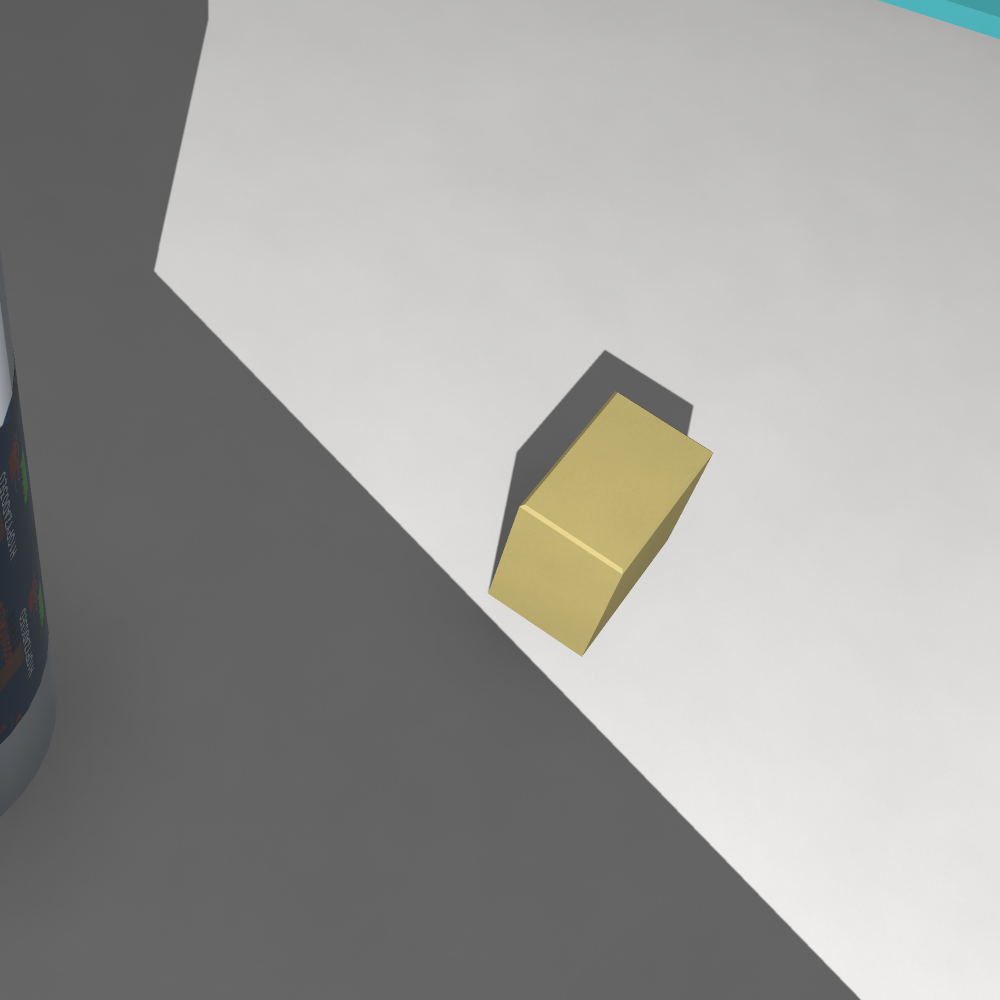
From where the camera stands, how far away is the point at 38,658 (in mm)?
383

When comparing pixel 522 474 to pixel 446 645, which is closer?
pixel 446 645

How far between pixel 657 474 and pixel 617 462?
0.01 metres

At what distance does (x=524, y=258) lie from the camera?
563 mm

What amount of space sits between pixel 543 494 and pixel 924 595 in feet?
0.50

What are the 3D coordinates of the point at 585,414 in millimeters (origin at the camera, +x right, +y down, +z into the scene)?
(30, -30, 528)

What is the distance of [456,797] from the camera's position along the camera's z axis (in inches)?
17.31

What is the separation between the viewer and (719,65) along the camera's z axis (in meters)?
0.65

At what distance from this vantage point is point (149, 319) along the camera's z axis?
0.52 meters

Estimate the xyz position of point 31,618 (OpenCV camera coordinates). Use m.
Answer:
(-0.113, 0.029, 0.364)

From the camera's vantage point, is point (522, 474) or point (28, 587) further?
point (522, 474)

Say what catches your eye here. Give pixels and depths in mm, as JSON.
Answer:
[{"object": "block", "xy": [597, 522], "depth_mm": 438}]

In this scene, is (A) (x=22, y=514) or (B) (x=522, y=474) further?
(B) (x=522, y=474)

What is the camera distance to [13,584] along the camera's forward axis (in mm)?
340

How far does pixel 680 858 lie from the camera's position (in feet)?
1.45

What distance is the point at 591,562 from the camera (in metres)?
0.43

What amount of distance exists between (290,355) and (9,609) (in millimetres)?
194

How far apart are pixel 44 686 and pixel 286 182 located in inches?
9.33
